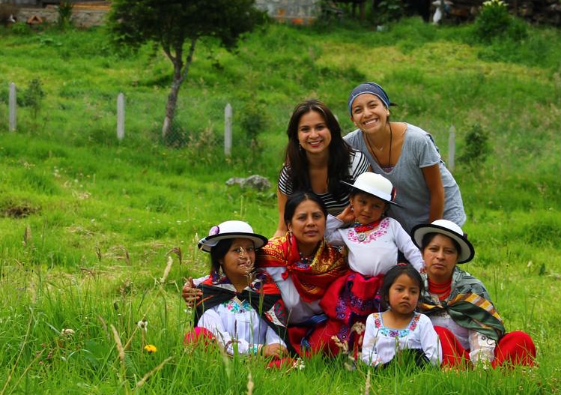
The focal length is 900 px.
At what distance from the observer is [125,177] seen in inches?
490

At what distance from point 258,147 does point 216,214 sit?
402 centimetres

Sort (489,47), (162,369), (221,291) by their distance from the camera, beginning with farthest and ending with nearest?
1. (489,47)
2. (221,291)
3. (162,369)

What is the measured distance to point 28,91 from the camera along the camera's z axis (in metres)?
15.1

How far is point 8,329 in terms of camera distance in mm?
3823

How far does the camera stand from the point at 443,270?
4.82 m

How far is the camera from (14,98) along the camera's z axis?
46.5ft

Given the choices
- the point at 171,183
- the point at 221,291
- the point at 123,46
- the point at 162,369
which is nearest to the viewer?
the point at 162,369

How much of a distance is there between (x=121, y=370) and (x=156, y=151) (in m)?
11.0

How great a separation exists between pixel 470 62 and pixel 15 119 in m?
13.7

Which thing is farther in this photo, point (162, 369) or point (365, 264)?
point (365, 264)

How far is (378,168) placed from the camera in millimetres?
5094

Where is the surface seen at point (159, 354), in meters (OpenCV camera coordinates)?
(-0.50, 0.65, 3.74)

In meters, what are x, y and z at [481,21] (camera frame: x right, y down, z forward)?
(5.92, -5.17, 26.54)

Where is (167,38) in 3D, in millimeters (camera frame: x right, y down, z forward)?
(-2047, -2874, 16162)

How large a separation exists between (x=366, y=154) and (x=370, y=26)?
2458cm

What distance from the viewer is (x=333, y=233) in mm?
4951

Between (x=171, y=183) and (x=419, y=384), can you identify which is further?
(x=171, y=183)

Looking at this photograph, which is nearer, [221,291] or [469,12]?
[221,291]

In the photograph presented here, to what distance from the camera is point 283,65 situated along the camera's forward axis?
22.8 meters

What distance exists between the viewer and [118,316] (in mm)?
3840

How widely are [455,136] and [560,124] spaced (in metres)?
2.63

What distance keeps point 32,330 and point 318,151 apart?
184cm
